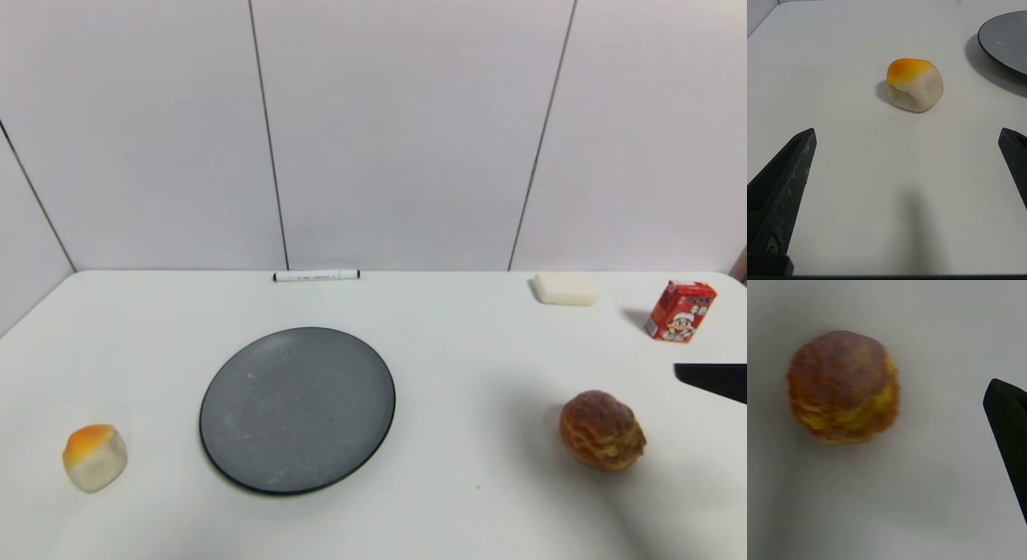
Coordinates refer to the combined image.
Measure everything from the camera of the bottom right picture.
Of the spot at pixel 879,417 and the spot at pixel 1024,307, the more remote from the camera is the spot at pixel 1024,307.
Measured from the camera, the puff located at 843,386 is two hundred fifty-six millimetres away.
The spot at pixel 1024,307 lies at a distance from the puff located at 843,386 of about one hundred seventy-two millimetres.
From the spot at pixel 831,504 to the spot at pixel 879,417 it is seventy-three millimetres.
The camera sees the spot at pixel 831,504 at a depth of two hundred ninety-one millimetres.
